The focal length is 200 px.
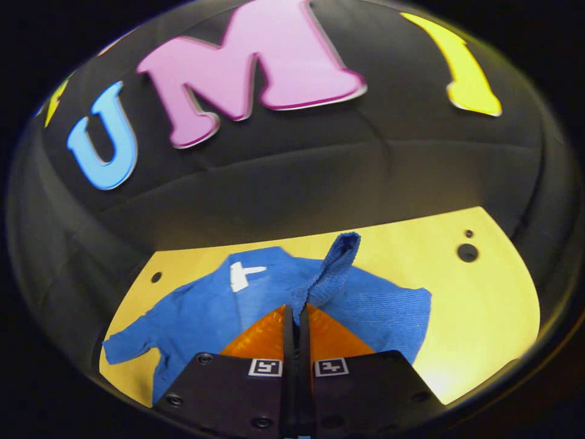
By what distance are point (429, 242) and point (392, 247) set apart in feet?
0.30

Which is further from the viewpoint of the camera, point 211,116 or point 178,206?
point 178,206

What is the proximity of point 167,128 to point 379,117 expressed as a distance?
0.42m

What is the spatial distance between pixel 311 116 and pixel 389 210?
28.6 centimetres

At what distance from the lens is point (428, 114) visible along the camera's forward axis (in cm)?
24.3

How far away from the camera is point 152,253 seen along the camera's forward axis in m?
0.66

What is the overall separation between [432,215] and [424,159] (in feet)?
0.60

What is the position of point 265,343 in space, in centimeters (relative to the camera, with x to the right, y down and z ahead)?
(-1.4, 7.3, 8.2)

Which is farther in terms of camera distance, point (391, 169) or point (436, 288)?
point (391, 169)

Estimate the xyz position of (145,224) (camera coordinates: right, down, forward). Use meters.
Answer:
(-0.499, 0.014, 0.525)

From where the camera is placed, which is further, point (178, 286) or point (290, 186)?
point (178, 286)

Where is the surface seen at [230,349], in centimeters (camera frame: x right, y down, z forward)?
(-3.1, 7.3, 7.3)

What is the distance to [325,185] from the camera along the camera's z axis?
1.260ft

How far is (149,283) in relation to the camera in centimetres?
49.2

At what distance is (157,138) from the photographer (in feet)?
1.06

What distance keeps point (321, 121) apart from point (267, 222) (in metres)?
0.29

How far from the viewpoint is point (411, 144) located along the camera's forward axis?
0.29 metres

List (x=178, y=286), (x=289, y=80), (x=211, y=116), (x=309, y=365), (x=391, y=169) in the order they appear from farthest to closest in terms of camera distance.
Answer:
1. (x=178, y=286)
2. (x=391, y=169)
3. (x=211, y=116)
4. (x=289, y=80)
5. (x=309, y=365)

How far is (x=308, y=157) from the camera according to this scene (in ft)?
1.12

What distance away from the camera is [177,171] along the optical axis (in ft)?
1.26

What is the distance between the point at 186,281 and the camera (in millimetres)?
459

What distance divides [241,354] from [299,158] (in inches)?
13.58

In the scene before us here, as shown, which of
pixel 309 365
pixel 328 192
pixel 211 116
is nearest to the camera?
pixel 309 365
